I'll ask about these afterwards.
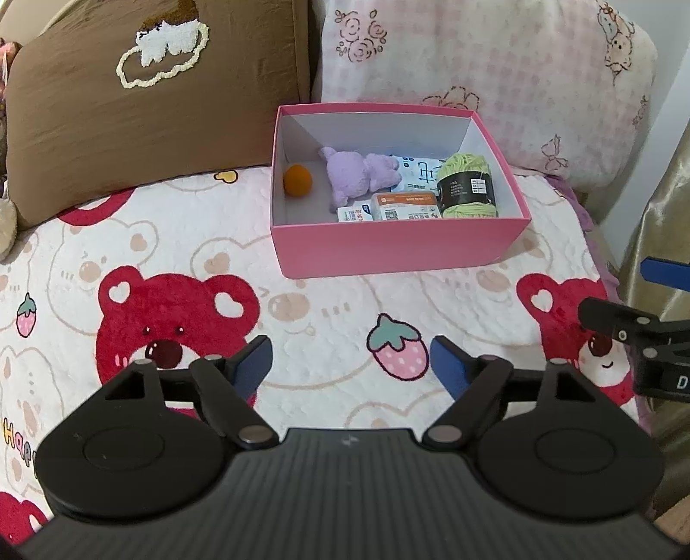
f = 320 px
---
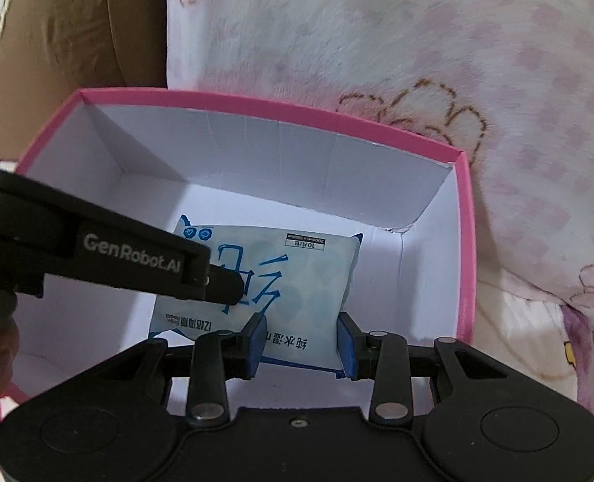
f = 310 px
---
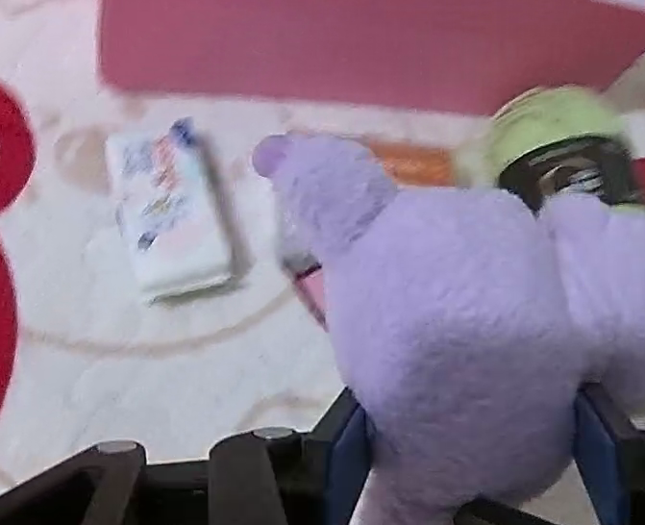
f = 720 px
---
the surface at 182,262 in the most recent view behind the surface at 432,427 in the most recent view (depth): 17.0 cm
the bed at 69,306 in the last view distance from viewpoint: 30.3 cm
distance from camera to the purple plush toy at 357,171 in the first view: 42.6 cm
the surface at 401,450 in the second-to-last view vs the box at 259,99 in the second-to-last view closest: the surface at 401,450 in the second-to-last view
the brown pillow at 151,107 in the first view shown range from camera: 34.5 cm
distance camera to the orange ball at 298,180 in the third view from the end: 42.6 cm
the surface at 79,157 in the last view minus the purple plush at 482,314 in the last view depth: 19.8 cm
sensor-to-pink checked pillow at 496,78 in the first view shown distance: 37.6 cm
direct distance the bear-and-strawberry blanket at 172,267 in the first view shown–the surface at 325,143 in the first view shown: 28.0 cm
